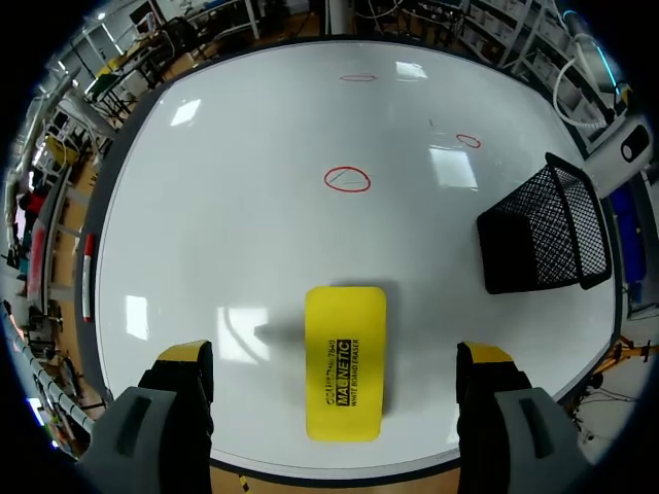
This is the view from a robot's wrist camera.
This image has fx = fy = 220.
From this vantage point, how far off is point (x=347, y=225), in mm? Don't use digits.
one hundred sixty-six millimetres
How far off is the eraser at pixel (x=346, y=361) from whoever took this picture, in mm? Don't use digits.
one hundred eighteen millimetres
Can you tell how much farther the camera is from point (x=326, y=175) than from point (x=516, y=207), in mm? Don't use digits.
sixty-six millimetres
